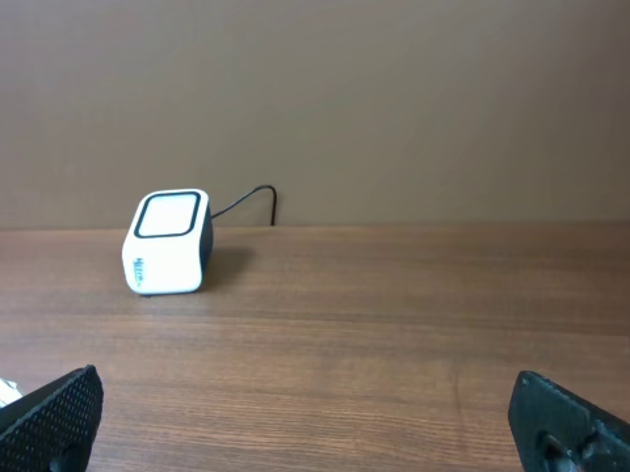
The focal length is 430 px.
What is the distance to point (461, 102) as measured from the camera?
1.777 feet

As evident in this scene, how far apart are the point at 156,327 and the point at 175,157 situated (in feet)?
0.910

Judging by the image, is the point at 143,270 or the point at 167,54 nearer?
the point at 143,270

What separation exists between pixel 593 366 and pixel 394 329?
163 millimetres

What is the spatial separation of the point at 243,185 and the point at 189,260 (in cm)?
18.4

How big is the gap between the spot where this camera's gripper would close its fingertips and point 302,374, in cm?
27.8

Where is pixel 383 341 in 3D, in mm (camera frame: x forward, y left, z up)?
(392, -63, -97)

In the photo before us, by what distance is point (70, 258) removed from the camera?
587 millimetres

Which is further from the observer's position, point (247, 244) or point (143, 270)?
point (247, 244)

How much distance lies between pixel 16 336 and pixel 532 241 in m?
0.609

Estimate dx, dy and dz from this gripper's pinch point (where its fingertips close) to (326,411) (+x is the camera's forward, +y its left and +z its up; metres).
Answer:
(0.228, -0.011, -0.098)

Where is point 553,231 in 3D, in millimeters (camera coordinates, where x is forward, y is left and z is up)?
(574, -319, 6)

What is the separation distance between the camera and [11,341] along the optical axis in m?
0.426

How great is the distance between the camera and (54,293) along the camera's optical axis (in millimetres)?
508

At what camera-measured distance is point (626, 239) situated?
54.0cm

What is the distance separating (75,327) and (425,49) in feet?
1.673

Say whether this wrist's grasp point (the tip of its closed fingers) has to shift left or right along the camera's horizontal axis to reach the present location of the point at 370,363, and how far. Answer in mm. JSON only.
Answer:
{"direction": "right", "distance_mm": 50}

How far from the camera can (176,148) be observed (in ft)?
1.992

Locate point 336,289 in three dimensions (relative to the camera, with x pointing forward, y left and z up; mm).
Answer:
(478, -24, -59)

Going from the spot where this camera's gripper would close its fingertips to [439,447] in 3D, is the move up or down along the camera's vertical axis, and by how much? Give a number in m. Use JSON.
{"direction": "down", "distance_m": 0.109}

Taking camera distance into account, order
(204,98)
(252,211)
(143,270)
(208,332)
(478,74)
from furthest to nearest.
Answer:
1. (252,211)
2. (204,98)
3. (478,74)
4. (143,270)
5. (208,332)

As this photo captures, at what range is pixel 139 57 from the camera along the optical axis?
0.554m

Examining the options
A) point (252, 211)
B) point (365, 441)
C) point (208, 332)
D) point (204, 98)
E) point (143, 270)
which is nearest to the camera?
point (365, 441)

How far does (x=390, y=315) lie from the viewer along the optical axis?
426 millimetres

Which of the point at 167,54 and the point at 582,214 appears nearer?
the point at 167,54

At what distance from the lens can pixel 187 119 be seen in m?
0.587

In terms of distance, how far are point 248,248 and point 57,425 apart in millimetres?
506
